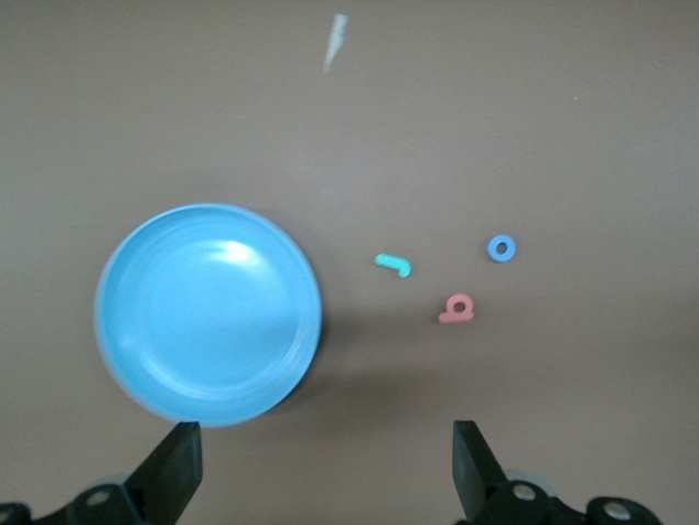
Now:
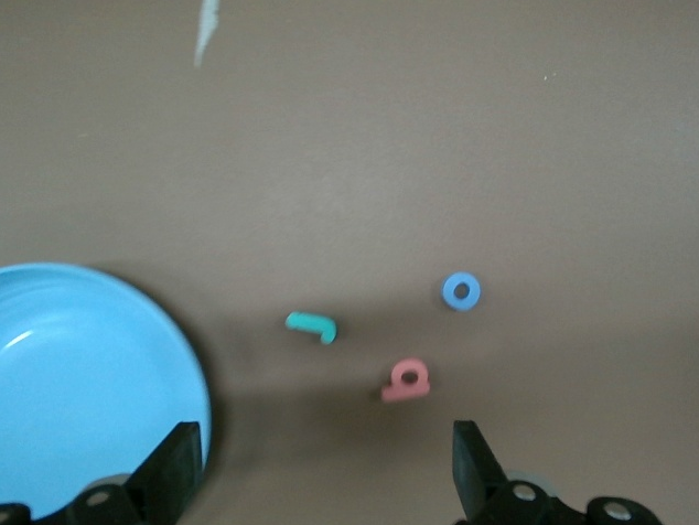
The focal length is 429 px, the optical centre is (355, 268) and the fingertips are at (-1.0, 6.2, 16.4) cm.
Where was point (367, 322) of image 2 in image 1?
[433, 264]
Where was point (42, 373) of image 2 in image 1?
[207, 279]
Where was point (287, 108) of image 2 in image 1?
[387, 107]
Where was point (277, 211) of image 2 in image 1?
[374, 181]
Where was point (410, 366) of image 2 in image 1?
[460, 298]
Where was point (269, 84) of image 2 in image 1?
[376, 89]
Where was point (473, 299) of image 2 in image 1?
[509, 255]
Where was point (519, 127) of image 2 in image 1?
[553, 133]
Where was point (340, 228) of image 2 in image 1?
[418, 196]
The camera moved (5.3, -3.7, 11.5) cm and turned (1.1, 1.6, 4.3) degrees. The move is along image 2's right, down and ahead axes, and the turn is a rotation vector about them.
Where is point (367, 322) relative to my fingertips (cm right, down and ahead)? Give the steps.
In image 1: (433, 264)
Lens distortion: small
With the camera's turn undone = (433, 264) rotated by (-1.1, -1.6, -4.3) degrees = (420, 267)
Shift in y = 267 − 322 = -55 px
Pixels from centre = 267 − 268 = -1 px
Depth = (focal length × move down − pixels from centre × move ahead) ÷ shift = (429 × (-3.7) − (-1) × 11.5) ÷ (-55) = (-1587.3 − (-11.5)) ÷ (-55) = -1575.8 ÷ (-55) = 28.7 cm
Right of the camera = (x − centre x) × depth ÷ focal length = (367 − 355) × 28.7 ÷ 429 = 0.8 cm
Down from the camera = (y − centre y) × depth ÷ focal length = (322 − 268) × 28.7 ÷ 429 = 3.6 cm
Offset = (right, down, depth) − fingertips = (0.8, 3.6, 28.7) − (-1.0, 6.2, 16.4) = (1.8, -2.6, 12.3) cm
Is that point where the fingertips would close? no
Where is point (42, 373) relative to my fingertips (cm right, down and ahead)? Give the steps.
In image 1: (207, 279)
Lens distortion: small
With the camera's turn undone = (207, 279) rotated by (-1.1, -1.6, -4.3) degrees = (195, 299)
Shift in x = 195 − 42 = 153 px
Pixels from centre = 195 − 355 = -160 px
Depth = (focal length × move right − pixels from centre × move ahead) ÷ shift = (429 × 5.3 − (-160) × 11.5) ÷ 153 = (2273.7 − (-1840)) ÷ 153 = 4113.7 ÷ 153 = 26.9 cm
Right of the camera ≈ -19.9 cm
Down from the camera ≈ 6.7 cm
Offset = (right, down, depth) − fingertips = (-19.9, 6.7, 26.9) − (-1.0, 6.2, 16.4) = (-18.9, 0.5, 10.5) cm
Is that point where the fingertips would close? no
